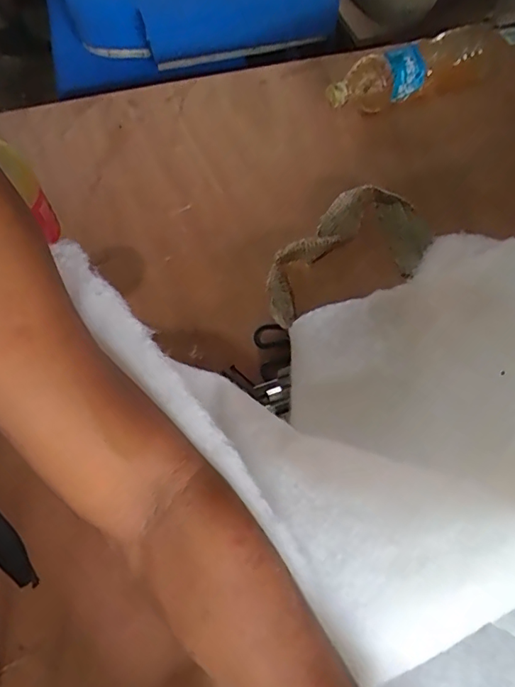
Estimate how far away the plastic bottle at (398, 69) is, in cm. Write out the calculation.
Edge pixels: (328, 100), (490, 32)
True size ≈ 28.2 cm
Size in pixels = √((490 − 328)² + (100 − 32)²) = 176 px
Focal length ≈ 500 px
Depth = focal length × true size ÷ size in pixels = 500 × 28.2 ÷ 176 = 80.1 cm
